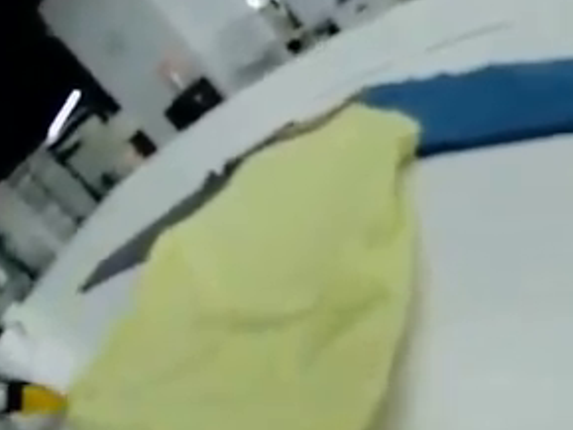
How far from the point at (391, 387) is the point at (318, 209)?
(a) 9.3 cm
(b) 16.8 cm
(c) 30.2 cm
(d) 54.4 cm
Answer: b
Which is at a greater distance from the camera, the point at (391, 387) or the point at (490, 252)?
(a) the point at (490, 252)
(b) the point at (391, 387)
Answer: a
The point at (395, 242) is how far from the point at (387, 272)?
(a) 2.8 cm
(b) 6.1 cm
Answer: a
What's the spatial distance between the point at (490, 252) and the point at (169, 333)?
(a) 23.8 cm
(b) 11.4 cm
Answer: a
